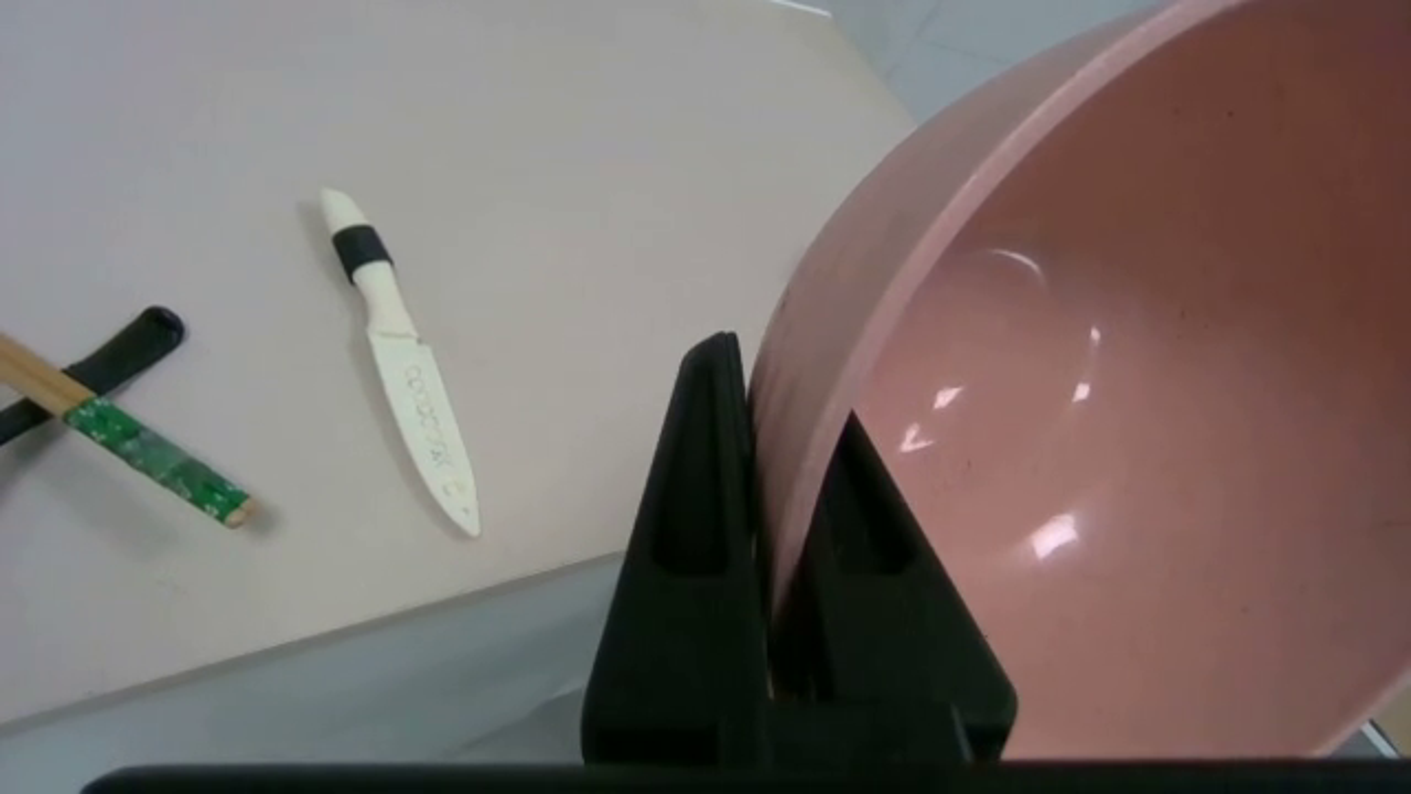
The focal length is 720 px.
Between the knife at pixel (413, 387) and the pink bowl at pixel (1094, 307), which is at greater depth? knife
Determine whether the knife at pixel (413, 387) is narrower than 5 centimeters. yes
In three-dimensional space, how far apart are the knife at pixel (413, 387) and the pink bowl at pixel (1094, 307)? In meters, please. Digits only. 0.290
